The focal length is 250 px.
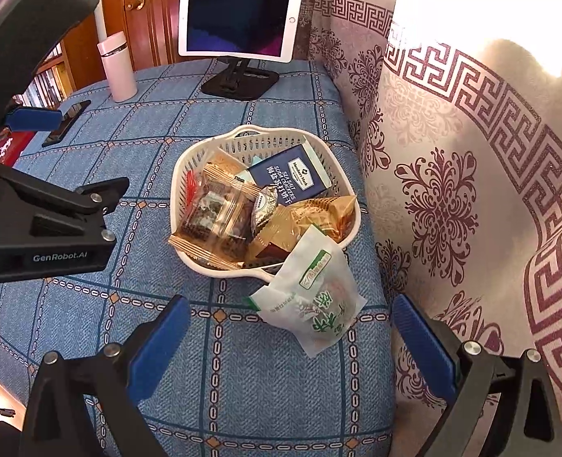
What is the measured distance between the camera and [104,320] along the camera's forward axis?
0.214m

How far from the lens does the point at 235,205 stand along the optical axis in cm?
20.3

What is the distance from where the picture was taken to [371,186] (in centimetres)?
28.6

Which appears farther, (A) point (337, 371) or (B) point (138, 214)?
(B) point (138, 214)

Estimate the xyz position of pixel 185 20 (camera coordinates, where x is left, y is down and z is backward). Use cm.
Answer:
(19.0, -39.8, -33.6)

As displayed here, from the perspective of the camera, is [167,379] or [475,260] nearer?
[475,260]

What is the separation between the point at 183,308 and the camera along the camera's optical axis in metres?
0.099

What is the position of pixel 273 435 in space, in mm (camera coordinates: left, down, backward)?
(9, 182, -167)

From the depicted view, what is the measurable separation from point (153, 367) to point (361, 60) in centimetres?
48.6

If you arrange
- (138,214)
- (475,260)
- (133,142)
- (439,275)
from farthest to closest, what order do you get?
(133,142), (138,214), (439,275), (475,260)

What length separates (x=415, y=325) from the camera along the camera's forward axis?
8.3 centimetres

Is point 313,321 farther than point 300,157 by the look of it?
No

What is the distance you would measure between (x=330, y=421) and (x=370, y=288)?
0.137 metres

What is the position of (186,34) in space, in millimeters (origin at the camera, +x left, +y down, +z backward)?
(190, -375, -360)

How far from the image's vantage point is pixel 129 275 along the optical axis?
244 millimetres

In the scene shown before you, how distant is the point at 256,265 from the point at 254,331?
0.069 meters

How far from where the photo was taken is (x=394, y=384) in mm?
186

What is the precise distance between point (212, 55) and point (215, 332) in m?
0.467

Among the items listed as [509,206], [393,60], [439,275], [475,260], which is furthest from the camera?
[439,275]

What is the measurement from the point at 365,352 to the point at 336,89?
19.13 inches

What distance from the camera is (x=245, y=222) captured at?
0.206 m

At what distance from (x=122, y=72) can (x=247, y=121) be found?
330 mm

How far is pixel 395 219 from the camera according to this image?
0.972 feet
